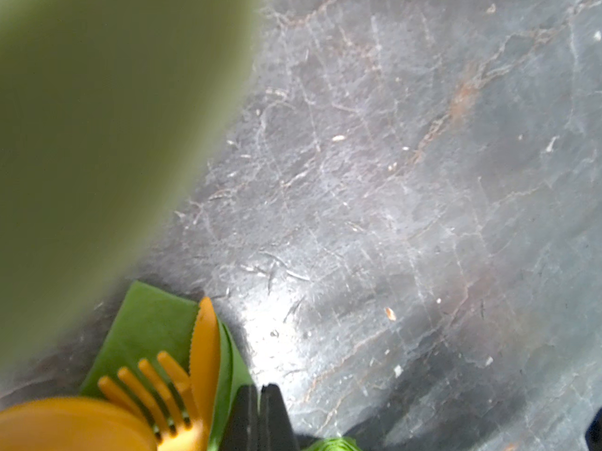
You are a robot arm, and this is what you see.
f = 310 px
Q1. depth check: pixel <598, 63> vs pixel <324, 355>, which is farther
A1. Pixel <598, 63>

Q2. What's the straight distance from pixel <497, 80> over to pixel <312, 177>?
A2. 0.086 m

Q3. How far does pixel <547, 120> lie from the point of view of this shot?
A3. 0.150 m

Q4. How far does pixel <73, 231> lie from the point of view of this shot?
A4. 0.077 m

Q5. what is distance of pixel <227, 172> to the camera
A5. 0.093 m

